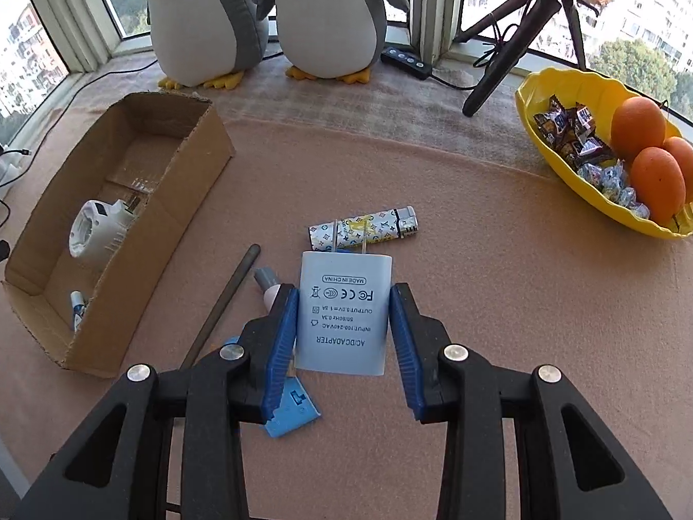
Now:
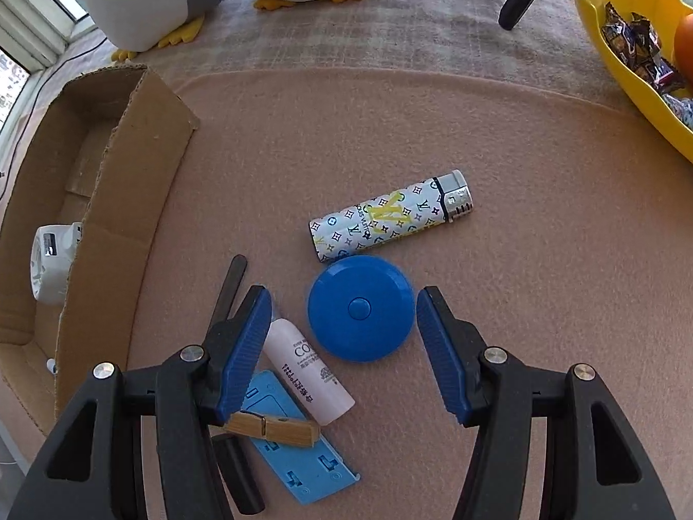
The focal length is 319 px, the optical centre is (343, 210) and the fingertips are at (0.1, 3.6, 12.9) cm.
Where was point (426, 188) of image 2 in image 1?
[388, 214]
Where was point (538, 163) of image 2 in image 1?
[469, 208]
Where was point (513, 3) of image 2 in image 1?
[475, 96]
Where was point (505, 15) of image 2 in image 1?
[468, 105]
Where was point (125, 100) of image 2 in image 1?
[187, 122]
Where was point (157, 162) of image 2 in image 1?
[203, 172]
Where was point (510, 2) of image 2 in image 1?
[472, 96]
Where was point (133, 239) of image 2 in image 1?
[176, 224]
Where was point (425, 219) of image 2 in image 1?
[385, 233]
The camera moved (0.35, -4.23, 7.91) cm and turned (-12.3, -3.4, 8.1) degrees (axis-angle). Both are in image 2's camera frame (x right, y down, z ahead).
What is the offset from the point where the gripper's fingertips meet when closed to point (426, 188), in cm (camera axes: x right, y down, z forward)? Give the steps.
Same point in image 1: (388, 214)
Lens distortion: small
Without the rotation = (388, 214) rotated by (12.3, 3.4, -8.1) degrees = (404, 136)
Shift in y = 136 - 188 = -52 px
Pixels from centre = 136 - 210 = -74 px
Depth = (focal length * move down - pixels from centre * move ahead) / shift = (319 * (-4.23) - (-74) * 7.91) / (-52) = (-1349.37 - (-585.34)) / (-52) = -764.03 / (-52) = 14.7 cm
Right of the camera ≈ 4.0 cm
Down from the camera ≈ -1.1 cm
From the fingertips = (right, down, depth) - fingertips = (4.0, -1.1, 14.7) - (0.1, 3.6, 12.9) = (3.9, -4.7, 1.8) cm
Would the fingertips close on that exact spot? no
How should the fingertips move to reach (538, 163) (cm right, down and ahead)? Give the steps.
Same point in image 1: (469, 208)
Lens distortion: too large to triangulate
Depth by eye ≈ 15.3 cm
Right of the camera ≈ 10.9 cm
Down from the camera ≈ -2.6 cm
From the fingertips = (right, down, depth) - fingertips = (10.9, -2.6, 15.3) - (0.1, 3.6, 12.9) = (10.8, -6.2, 2.4) cm
Would the fingertips close on that exact spot? no
